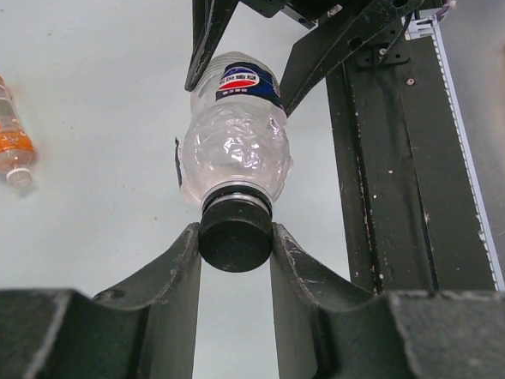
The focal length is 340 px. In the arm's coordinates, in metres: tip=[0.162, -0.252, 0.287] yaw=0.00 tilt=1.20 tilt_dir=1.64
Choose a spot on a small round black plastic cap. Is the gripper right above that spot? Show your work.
Small round black plastic cap: at (235, 237)
Where the gripper would land: (237, 230)
Offset right in the image ≈ 0.003 m
Offset up in the image ≈ -0.007 m
Image right, in the arm's axes = (cos(yaw), sin(yaw)) = (cos(0.00), sin(0.00)) = (1.000, 0.000)
Image up, in the arm's axes = (-sin(yaw), cos(yaw)) = (0.000, 1.000)
Move = offset right * image right + offset up * image up = 0.003 * (1.000, 0.000) + (-0.007) * (0.000, 1.000) = (0.003, -0.007) m
New position = tip + move = (0.162, -0.252) + (0.003, -0.007) = (0.165, -0.259) m
Length of the move = sqrt(0.003^2 + (-0.007)^2) = 0.008 m
Lined up (within 0.02 m)? 0.008 < 0.02, so yes
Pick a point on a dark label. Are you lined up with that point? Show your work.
Dark label: at (243, 78)
Where the gripper would land: (237, 230)
Offset right in the image ≈ 0.001 m
Offset up in the image ≈ 0.087 m
Image right, in the arm's axes = (cos(yaw), sin(yaw)) = (cos(0.00), sin(0.00)) = (1.000, 0.000)
Image up, in the arm's axes = (-sin(yaw), cos(yaw)) = (0.000, 1.000)
Move = offset right * image right + offset up * image up = 0.001 * (1.000, 0.000) + 0.087 * (0.000, 1.000) = (0.001, 0.087) m
New position = tip + move = (0.162, -0.252) + (0.001, 0.087) = (0.163, -0.165) m
Length of the move = sqrt(0.001^2 + 0.087^2) = 0.087 m
Lined up (within 0.02 m)? 0.087 >= 0.02, so no
